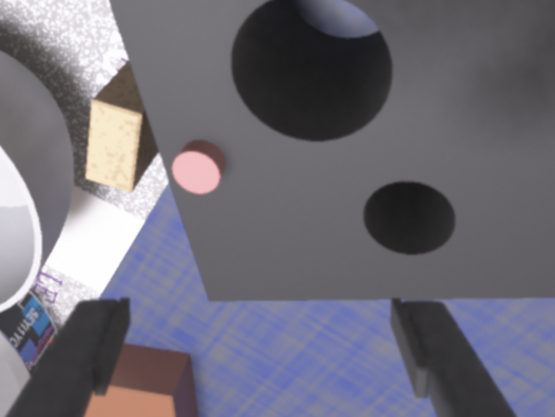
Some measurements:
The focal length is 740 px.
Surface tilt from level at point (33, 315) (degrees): 90°
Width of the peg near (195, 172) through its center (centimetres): 1.3 cm
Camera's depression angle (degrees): 52°
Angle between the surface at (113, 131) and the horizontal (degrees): 0°
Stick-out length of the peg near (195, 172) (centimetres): 0.6 cm
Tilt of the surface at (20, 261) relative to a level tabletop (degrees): 78°
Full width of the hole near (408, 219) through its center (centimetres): 2.3 cm
